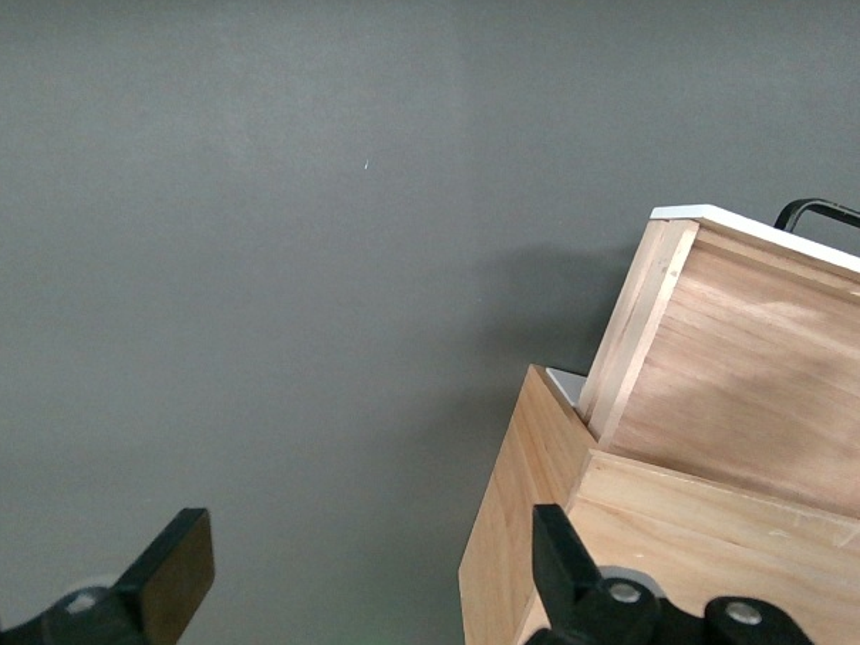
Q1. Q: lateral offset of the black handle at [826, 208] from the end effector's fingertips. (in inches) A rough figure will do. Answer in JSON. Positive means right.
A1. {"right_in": 12}

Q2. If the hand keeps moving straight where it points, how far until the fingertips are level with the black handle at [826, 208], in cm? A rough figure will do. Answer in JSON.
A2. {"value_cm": 23}

